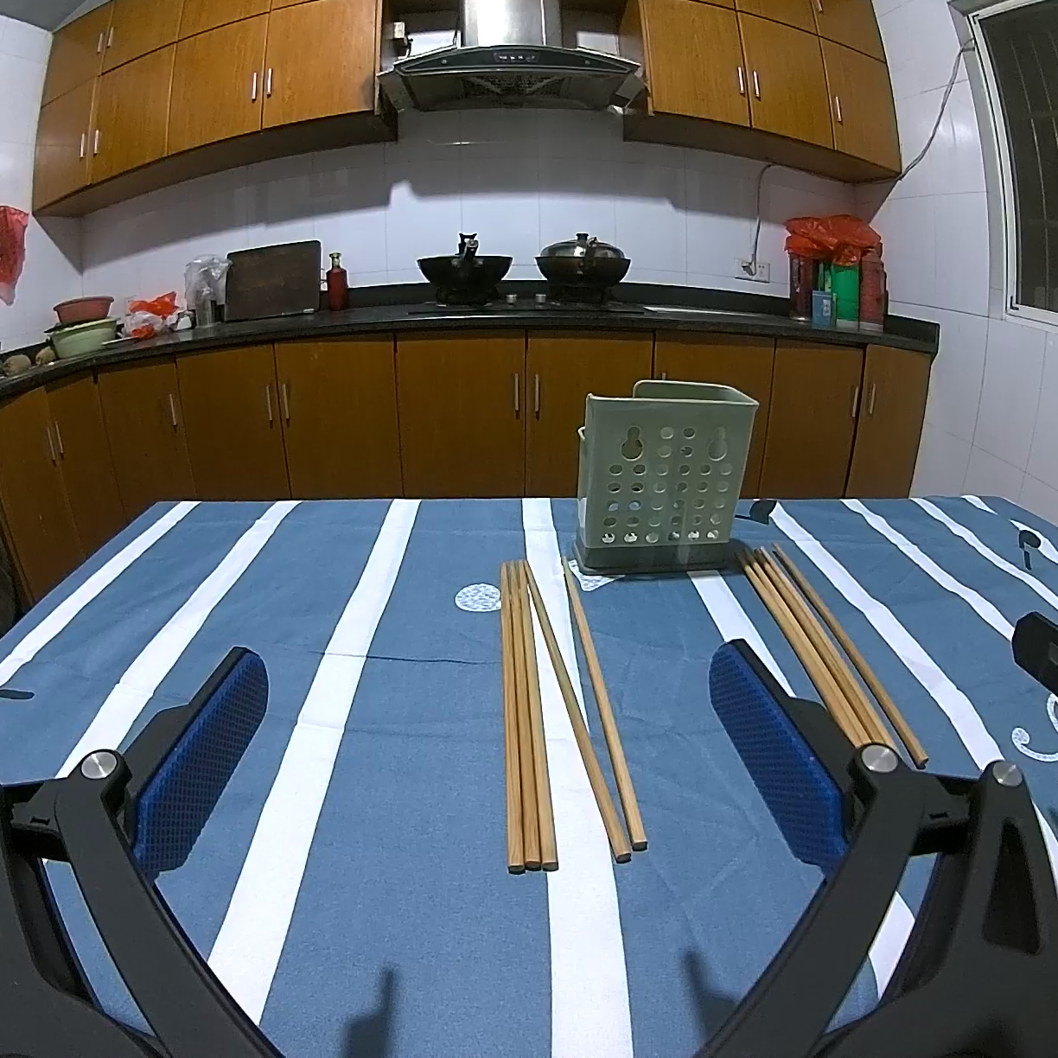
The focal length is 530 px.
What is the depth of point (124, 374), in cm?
151.9
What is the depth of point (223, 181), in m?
1.79
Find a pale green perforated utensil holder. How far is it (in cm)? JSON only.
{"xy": [667, 478], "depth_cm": 39.0}
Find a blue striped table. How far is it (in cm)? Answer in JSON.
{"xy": [336, 608], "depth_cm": 37.6}
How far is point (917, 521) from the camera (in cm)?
49.1
